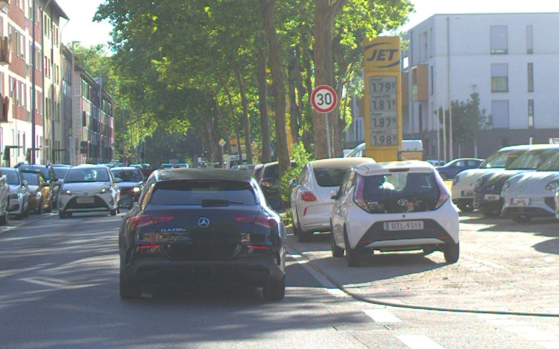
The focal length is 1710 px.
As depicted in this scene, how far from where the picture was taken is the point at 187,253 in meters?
17.2

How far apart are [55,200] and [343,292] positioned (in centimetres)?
3372

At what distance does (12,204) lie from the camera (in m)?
41.7

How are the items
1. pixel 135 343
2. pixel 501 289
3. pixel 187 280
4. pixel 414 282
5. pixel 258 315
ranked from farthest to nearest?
pixel 414 282
pixel 501 289
pixel 187 280
pixel 258 315
pixel 135 343

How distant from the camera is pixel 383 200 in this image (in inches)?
958

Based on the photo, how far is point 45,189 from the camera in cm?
5281

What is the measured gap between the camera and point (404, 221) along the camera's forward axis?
24.2 metres

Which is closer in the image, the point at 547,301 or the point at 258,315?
the point at 258,315

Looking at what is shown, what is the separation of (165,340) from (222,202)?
362cm

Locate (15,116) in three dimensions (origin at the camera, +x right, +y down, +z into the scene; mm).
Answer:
(-11944, -2602, 77156)

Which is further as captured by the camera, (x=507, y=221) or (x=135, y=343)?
(x=507, y=221)

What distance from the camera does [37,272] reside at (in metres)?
23.6

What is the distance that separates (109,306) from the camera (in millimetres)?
17467

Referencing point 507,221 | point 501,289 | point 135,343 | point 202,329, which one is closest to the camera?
point 135,343

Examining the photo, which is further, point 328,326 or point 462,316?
point 462,316

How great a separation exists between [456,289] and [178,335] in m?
6.50

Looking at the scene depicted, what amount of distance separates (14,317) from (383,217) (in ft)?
29.0

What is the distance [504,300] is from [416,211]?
5.79m

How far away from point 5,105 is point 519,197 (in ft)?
134

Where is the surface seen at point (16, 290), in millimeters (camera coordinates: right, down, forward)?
(-3190, 1395, 20642)

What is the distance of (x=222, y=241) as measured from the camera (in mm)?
17327

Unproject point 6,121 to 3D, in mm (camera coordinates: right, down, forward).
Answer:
(-12727, -2447, 79309)

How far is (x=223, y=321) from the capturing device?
52.4ft
